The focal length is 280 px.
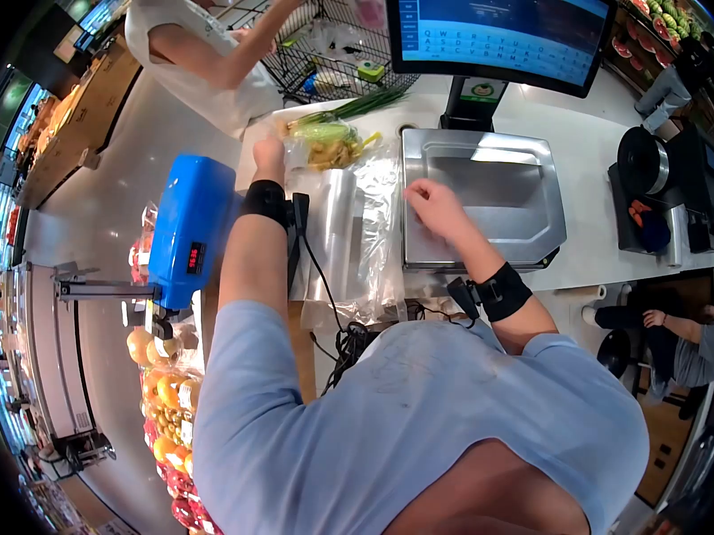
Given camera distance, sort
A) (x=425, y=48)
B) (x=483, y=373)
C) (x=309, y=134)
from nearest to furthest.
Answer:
(x=483, y=373), (x=425, y=48), (x=309, y=134)

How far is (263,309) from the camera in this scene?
27.9cm

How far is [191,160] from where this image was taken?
1.147 ft

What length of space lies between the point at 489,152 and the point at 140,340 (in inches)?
39.09

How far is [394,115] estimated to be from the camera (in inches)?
27.77

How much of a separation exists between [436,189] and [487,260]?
5.29 inches

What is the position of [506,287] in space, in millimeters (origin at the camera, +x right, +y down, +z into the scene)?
(218, 30, 358)

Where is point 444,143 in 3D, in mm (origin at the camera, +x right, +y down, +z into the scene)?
(185, -266, 526)

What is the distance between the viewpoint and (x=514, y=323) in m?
0.346

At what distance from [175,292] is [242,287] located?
0.552ft

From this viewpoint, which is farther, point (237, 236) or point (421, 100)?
point (421, 100)

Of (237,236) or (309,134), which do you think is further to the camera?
(309,134)

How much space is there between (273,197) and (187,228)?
5.63 inches

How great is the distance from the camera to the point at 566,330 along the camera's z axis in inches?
49.50

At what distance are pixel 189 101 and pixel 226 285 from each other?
27.19 inches

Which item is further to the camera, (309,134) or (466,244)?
(309,134)

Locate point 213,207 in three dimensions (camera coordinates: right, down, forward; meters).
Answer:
(-0.232, -0.096, 0.394)

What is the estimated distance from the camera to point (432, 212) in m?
0.396

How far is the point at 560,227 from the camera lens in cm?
45.8

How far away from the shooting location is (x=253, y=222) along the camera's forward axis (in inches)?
14.19

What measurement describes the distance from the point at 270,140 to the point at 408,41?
314 mm

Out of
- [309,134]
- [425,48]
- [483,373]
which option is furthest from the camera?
[309,134]

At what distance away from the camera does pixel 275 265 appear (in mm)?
341
